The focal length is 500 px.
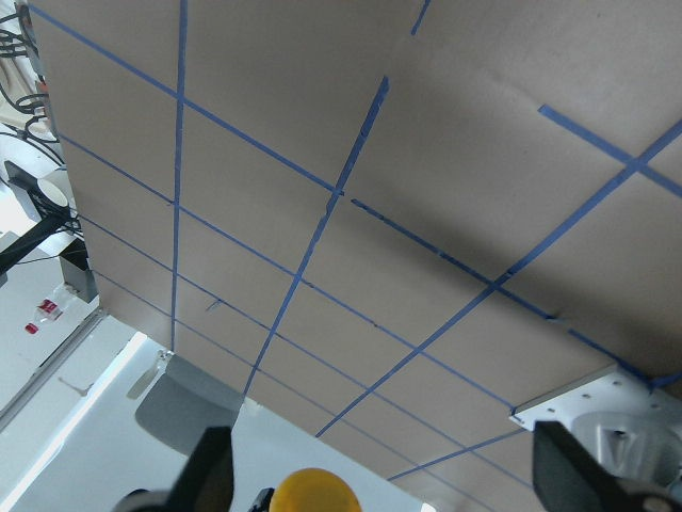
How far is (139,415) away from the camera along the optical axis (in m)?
2.187

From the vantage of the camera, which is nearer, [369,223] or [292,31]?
[292,31]

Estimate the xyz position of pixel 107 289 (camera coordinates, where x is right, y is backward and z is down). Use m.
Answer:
(-0.610, -1.281, 0.087)

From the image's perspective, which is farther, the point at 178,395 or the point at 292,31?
the point at 178,395

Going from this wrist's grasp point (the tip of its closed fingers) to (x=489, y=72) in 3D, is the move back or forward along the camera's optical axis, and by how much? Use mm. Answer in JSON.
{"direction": "forward", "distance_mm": 286}

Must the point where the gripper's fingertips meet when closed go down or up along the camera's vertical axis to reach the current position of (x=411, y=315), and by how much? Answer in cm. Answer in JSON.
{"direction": "down", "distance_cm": 3.5}

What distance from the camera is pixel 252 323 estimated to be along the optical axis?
104.7cm

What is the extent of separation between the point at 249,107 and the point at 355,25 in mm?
188

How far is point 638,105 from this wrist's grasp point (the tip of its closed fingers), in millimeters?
389

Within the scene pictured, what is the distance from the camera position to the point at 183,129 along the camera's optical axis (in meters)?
0.690

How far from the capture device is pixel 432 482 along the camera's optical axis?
4.149ft

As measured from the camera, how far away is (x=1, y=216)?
1.407 metres

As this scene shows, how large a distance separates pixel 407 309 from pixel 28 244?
37.02 inches

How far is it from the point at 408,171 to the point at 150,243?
621mm

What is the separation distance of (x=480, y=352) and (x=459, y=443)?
35.7 cm

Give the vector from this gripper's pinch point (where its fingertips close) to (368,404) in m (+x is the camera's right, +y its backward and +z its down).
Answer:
(0.043, -0.926, 0.268)

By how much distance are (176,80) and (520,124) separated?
0.422 metres

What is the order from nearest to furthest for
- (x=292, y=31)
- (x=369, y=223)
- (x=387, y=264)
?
(x=292, y=31) < (x=369, y=223) < (x=387, y=264)

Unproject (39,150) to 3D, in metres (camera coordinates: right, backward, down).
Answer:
(-0.654, -1.065, -0.227)

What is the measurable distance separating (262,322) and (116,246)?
1.180 ft

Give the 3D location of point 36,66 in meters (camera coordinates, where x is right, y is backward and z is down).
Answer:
(-0.504, -0.810, -0.311)

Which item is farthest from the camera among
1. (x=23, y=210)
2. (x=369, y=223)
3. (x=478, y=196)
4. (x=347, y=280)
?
(x=23, y=210)

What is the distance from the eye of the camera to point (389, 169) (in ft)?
1.901

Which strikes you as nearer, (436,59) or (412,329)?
(436,59)

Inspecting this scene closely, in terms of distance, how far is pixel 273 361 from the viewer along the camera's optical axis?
1143 mm

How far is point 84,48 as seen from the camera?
65.8 cm

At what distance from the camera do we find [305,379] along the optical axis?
1140 millimetres
